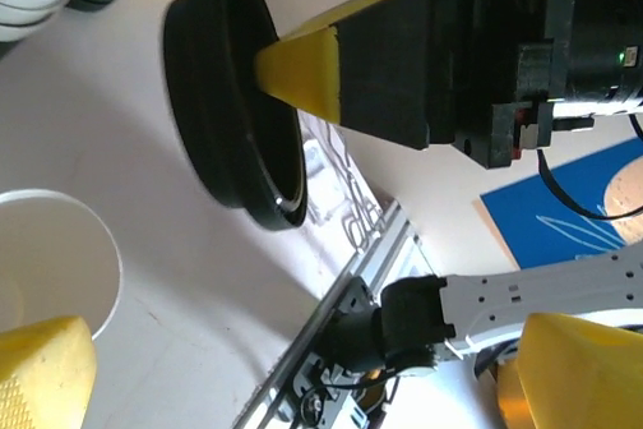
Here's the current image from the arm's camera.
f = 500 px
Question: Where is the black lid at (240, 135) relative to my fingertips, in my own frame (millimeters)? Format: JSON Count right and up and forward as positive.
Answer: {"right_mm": -16, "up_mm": 23, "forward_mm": 43}

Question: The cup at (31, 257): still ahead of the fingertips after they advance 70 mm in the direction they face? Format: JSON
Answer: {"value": true}

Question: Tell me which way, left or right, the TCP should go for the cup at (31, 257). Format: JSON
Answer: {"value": "left"}

